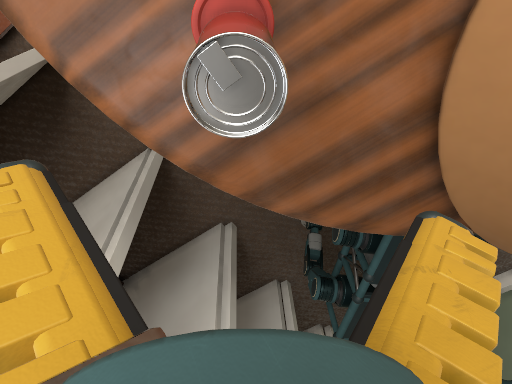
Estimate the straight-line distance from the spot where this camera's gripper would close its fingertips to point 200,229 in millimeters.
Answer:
1374

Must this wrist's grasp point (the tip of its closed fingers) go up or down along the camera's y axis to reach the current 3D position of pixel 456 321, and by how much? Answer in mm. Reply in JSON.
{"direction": "down", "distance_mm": 17}

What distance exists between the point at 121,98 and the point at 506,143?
0.386m

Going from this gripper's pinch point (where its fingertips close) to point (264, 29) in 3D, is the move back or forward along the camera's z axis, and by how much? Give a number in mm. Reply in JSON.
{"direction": "forward", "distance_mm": 130}

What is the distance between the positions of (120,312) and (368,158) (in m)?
0.407

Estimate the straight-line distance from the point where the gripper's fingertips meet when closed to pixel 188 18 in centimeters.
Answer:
29.0

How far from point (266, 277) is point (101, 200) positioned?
2.745 ft

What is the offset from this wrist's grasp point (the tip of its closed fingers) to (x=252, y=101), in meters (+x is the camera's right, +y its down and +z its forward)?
(0.003, -0.065, 0.094)

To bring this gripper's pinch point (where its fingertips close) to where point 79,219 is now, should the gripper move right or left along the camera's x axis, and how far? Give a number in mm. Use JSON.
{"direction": "left", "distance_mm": 37}

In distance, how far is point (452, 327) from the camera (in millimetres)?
77

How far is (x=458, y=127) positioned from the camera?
14.50 inches

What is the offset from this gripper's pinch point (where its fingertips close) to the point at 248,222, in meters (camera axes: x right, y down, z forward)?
(-0.025, 0.115, 1.338)

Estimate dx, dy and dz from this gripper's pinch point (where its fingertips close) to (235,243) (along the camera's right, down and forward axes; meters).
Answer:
(-0.074, 0.190, 1.252)

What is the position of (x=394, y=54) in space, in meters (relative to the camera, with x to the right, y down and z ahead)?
(0.144, -0.143, 0.366)

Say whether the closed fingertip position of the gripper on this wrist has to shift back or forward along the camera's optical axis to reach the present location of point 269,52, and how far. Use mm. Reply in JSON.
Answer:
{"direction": "forward", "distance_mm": 79}

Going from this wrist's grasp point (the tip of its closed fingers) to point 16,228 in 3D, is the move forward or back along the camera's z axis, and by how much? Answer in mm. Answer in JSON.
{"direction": "back", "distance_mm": 43}

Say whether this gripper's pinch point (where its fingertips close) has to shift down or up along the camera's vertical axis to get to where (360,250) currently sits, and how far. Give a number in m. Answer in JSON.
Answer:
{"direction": "down", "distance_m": 0.154}

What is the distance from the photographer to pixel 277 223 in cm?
146.6

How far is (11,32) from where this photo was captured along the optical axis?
103.0 centimetres

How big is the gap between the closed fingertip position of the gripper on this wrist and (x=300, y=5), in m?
0.294
